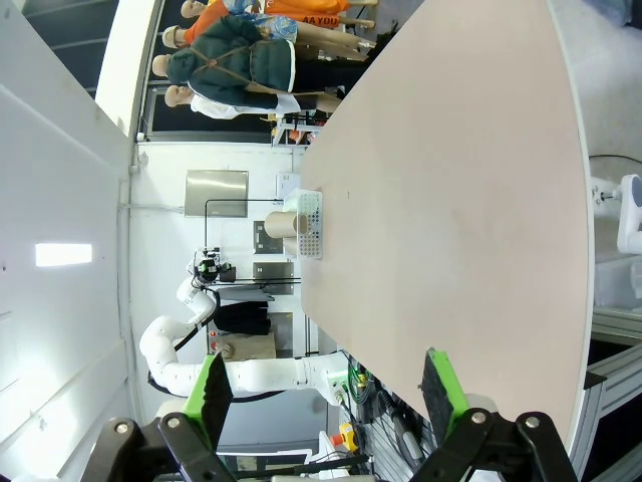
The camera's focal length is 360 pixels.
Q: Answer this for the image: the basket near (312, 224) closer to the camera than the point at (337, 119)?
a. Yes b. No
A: b
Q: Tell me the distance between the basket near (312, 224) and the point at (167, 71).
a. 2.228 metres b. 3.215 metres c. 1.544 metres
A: c
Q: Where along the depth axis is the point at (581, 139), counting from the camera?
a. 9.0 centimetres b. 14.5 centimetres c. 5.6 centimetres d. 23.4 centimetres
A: d
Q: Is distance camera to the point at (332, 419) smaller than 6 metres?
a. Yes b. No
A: a
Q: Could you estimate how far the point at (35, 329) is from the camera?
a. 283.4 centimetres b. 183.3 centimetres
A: b
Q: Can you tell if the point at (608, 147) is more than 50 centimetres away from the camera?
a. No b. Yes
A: b
